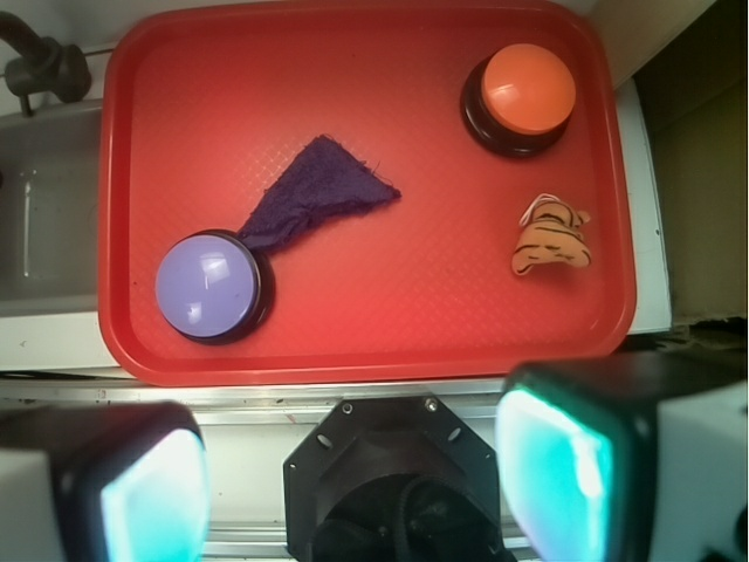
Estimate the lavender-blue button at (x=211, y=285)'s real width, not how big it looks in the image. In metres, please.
Around 0.073 metres, I'd say.
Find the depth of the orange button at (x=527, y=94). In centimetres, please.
Around 27.2 centimetres.
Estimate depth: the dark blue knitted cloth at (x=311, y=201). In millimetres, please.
It's roughly 281 millimetres from the lens.
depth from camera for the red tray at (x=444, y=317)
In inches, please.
Looks like 11.7 inches.
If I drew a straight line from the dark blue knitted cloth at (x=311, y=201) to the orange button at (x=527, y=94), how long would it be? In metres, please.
Estimated: 0.176 metres.
